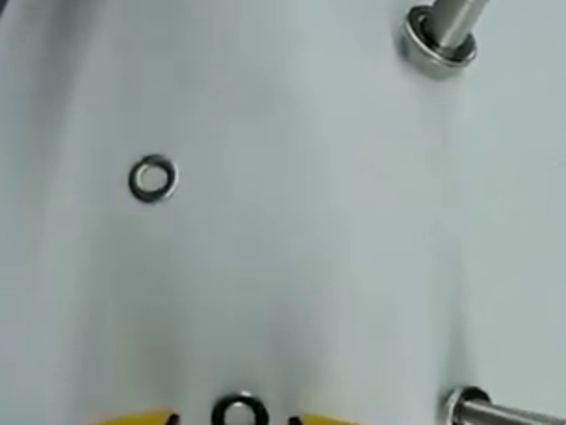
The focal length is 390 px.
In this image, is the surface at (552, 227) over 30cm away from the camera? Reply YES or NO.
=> NO
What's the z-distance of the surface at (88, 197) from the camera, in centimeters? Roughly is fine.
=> ~14cm
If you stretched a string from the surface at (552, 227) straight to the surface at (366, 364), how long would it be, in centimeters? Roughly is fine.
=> ~11cm
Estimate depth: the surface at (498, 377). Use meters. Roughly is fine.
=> ~0.13m
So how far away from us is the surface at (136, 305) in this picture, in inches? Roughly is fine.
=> ~5in
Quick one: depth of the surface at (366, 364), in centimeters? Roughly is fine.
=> ~13cm
